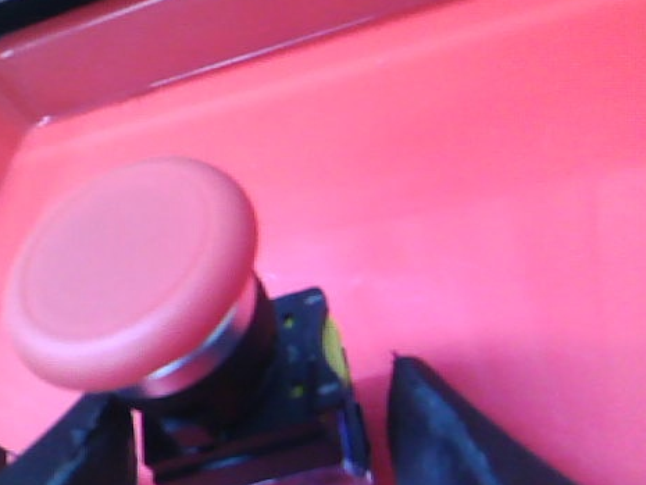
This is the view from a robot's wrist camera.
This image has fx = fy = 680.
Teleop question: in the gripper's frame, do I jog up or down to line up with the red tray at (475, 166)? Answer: Up
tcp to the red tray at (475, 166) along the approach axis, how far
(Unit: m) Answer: 0.079 metres
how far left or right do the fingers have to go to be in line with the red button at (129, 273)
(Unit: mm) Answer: Left by 19 millimetres
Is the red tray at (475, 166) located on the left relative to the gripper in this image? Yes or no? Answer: No
